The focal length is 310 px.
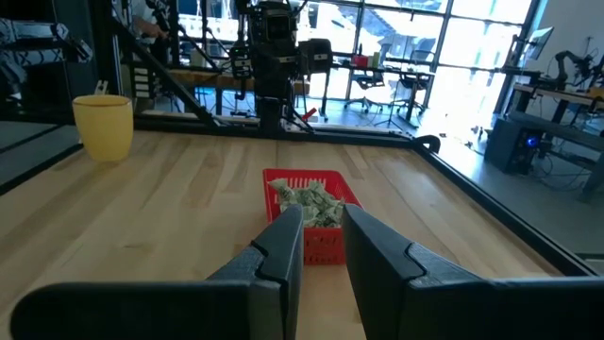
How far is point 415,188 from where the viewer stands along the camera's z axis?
0.56m

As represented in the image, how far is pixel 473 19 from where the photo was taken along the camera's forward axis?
4.20 meters

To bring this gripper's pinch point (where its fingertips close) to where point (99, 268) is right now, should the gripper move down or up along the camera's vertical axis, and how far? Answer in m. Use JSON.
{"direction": "down", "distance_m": 0.080}

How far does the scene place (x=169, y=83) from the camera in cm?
67.5

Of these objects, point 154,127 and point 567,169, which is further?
point 567,169

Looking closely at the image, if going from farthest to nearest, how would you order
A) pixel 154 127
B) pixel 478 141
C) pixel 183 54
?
pixel 478 141 > pixel 183 54 > pixel 154 127

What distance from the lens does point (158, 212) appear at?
407 millimetres

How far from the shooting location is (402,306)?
0.209ft

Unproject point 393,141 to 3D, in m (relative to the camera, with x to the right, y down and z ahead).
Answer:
(0.232, -0.070, 0.770)

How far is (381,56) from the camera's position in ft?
13.44

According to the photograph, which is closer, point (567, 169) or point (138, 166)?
point (138, 166)

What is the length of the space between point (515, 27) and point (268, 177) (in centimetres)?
519.2

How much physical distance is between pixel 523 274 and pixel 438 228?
111 mm

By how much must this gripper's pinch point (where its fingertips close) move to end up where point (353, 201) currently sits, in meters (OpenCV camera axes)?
(0.055, 0.021, 0.273)

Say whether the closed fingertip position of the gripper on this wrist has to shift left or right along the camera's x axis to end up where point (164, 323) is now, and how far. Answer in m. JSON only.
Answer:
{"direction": "left", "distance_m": 0.026}

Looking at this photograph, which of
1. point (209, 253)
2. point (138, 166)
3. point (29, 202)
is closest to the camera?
point (209, 253)

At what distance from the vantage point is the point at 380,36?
429.6 cm

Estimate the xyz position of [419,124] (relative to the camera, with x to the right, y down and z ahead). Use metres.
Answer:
(1.577, -0.597, 4.068)

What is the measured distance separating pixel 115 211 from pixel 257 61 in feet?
1.07

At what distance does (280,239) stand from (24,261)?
0.36 m

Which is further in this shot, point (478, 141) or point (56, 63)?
point (478, 141)

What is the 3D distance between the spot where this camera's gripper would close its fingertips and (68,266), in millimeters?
318

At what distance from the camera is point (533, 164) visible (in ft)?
10.27

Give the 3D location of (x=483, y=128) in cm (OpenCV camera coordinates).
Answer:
(223.4, -49.2, 372.5)

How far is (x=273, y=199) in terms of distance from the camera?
1.368 feet

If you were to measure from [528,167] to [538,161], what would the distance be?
0.793 feet

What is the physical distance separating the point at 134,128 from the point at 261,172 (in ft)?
1.18
